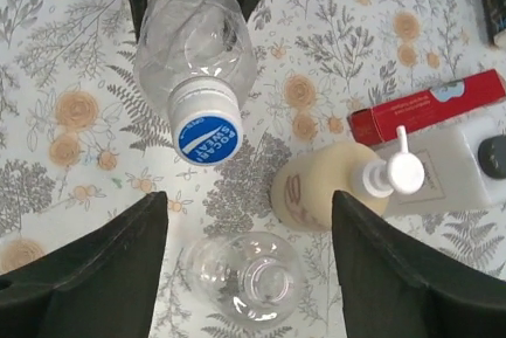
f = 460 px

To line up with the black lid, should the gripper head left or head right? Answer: Right
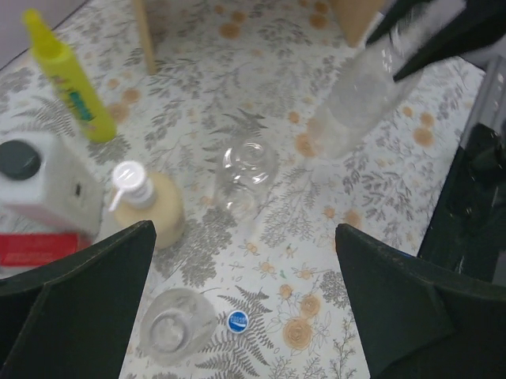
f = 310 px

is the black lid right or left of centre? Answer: Left
